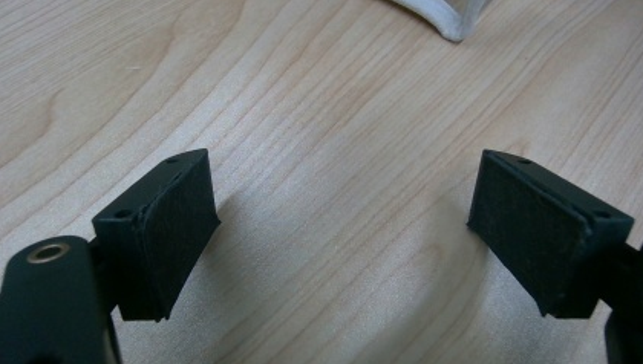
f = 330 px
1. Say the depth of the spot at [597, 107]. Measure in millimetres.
about 126 millimetres
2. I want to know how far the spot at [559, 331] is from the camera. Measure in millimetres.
about 94 millimetres
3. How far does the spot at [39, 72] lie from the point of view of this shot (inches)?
about 4.9 inches
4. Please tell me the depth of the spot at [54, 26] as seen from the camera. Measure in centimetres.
about 13.5 centimetres
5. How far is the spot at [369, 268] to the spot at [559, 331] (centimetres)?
about 5.6 centimetres
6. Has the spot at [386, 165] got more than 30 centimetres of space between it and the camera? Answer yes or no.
no
